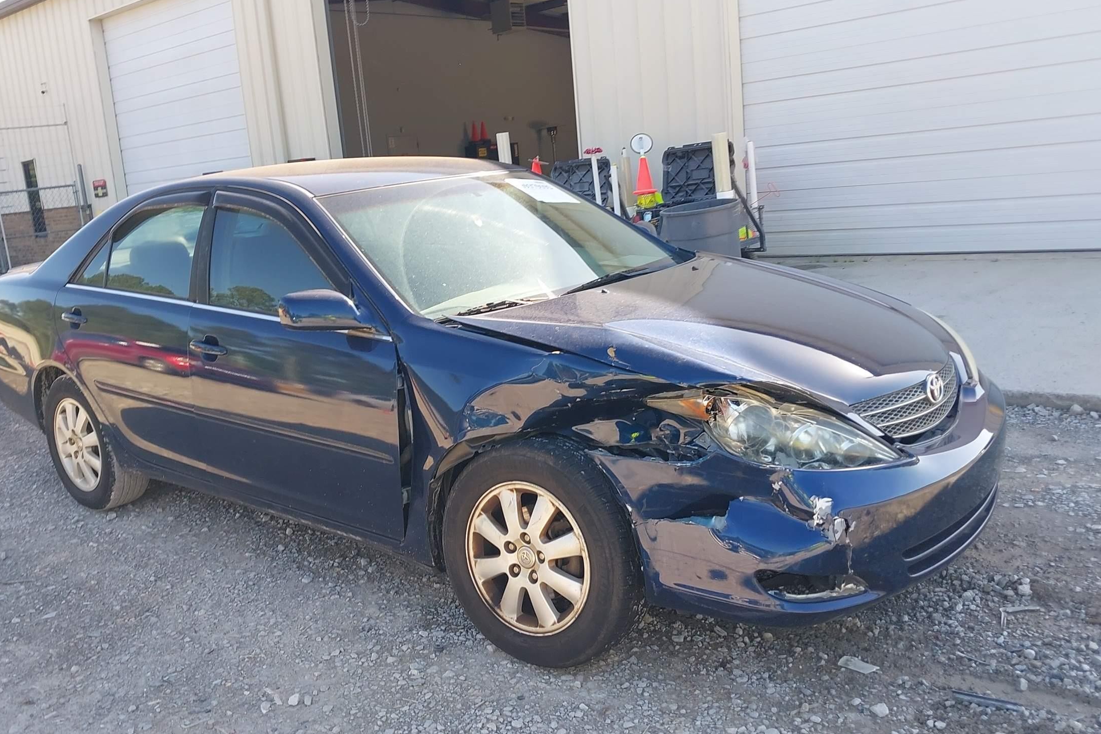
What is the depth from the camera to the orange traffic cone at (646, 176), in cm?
828.9
